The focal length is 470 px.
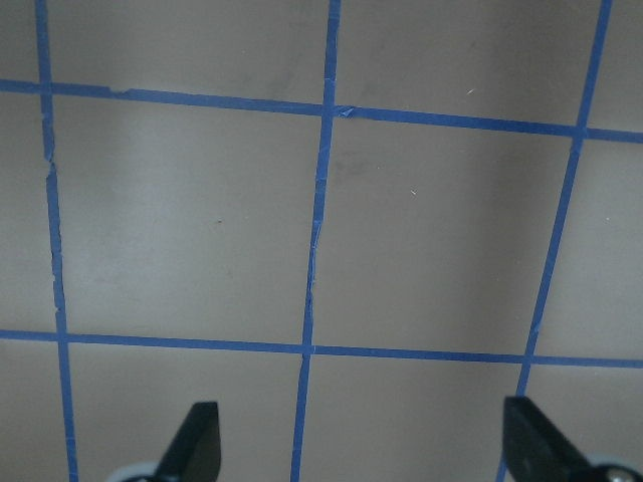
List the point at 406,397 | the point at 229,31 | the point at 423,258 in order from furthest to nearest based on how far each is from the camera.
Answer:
the point at 406,397, the point at 423,258, the point at 229,31

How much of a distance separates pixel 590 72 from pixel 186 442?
45.4cm

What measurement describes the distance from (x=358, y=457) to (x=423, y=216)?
280mm

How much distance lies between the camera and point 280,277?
1.496 feet

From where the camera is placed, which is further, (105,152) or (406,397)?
(406,397)

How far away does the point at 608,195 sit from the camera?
0.450 meters

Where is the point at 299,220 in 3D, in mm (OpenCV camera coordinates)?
(-22, -21, 441)

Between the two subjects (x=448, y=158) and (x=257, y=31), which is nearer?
(x=257, y=31)

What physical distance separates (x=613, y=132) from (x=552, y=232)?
0.107 metres

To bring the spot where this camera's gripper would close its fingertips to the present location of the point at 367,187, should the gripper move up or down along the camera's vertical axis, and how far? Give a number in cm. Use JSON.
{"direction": "up", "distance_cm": 10.9}

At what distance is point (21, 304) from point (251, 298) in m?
0.221

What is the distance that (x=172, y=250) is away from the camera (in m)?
0.442

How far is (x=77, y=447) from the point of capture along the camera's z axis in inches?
19.56

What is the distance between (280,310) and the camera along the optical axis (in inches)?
18.33

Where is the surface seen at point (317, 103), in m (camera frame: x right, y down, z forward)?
(-0.004, -0.123, 0.413)

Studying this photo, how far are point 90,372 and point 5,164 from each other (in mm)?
215

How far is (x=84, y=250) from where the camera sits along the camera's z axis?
0.438m

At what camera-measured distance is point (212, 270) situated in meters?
0.450

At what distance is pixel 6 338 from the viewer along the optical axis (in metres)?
0.457

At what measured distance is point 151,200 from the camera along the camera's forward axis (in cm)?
42.8

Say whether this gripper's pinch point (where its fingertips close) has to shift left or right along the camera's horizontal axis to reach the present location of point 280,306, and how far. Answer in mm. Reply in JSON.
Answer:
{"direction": "left", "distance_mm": 54}

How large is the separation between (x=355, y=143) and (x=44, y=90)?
0.272m

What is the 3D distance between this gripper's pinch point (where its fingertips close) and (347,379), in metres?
0.342

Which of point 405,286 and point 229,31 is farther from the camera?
point 405,286

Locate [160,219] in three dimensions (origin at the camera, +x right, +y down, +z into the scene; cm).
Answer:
(-15.1, -2.2, 43.4)

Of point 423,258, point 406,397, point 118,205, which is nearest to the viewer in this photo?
point 118,205

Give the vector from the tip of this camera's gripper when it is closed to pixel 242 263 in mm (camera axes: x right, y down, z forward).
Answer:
(-90, -37, 290)
